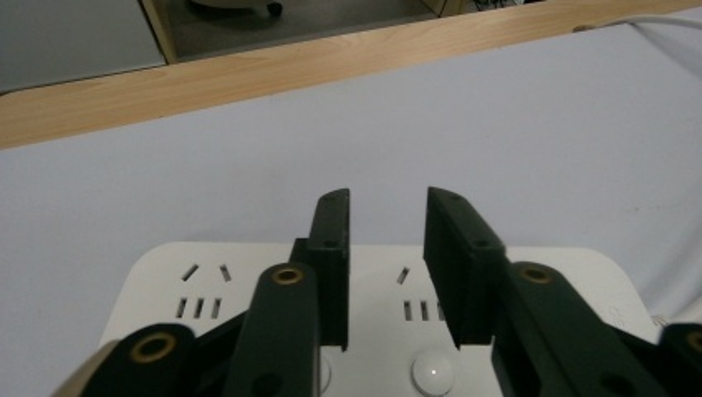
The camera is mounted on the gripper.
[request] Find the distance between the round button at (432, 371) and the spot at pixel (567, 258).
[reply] 7.8 cm
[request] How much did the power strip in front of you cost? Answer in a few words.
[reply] Can't tell from the photo.
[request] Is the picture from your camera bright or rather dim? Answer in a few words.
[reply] Rather dim.
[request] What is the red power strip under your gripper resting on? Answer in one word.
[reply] Table, though the power strip is white, not red.
